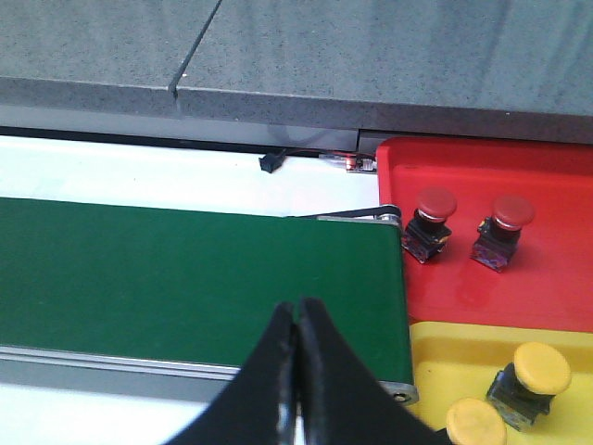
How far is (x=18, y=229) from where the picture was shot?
1.370 ft

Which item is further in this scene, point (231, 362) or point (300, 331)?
point (231, 362)

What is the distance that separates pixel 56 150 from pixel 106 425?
0.380 meters

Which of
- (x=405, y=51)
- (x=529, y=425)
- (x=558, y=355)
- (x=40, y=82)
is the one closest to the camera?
(x=558, y=355)

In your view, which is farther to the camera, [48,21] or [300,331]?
[48,21]

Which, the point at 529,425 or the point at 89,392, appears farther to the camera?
the point at 89,392

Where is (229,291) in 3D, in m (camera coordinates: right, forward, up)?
(-0.053, 0.373, -0.065)

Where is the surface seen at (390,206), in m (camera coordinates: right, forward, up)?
(0.093, 0.439, 0.005)

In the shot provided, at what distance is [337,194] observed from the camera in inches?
21.64

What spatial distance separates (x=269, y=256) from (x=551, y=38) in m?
0.517

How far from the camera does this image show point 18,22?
64.6 centimetres

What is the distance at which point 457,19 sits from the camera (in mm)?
667

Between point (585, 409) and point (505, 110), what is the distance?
0.302m

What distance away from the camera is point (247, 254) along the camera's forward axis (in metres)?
0.399

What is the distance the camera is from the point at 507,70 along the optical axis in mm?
563

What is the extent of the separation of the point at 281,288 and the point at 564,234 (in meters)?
0.338

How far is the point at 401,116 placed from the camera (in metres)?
0.525

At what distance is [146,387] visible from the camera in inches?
14.54

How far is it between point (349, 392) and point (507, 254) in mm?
427

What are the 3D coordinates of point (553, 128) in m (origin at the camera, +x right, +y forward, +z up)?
(0.291, 0.516, 0.093)

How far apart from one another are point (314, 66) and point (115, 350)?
397mm

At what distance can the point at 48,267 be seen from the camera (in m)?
0.388

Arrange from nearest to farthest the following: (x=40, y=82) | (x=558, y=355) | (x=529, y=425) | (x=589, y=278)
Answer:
(x=558, y=355) → (x=529, y=425) → (x=589, y=278) → (x=40, y=82)
